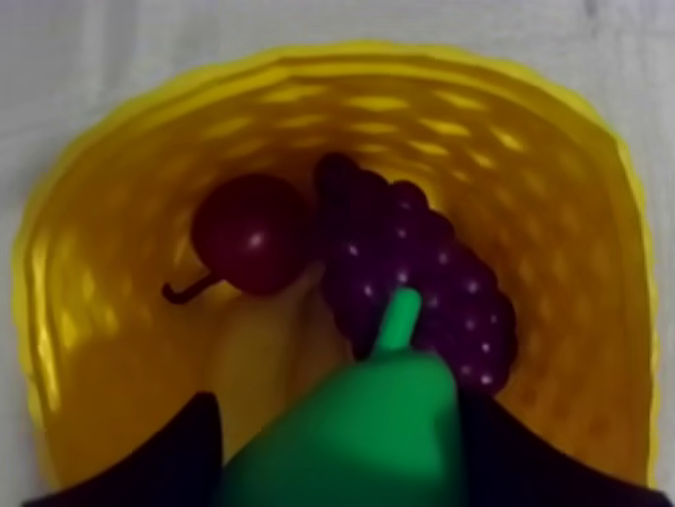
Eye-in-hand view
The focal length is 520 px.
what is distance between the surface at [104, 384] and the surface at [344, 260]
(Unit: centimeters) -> around 10.5 centimeters
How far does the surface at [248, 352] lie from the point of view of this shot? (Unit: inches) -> around 9.3 inches
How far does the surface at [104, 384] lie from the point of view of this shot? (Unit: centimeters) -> around 17.5 centimeters
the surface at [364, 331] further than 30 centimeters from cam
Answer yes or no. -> no
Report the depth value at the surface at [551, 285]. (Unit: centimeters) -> around 17.9 centimeters
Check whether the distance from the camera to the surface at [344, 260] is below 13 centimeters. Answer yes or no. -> no
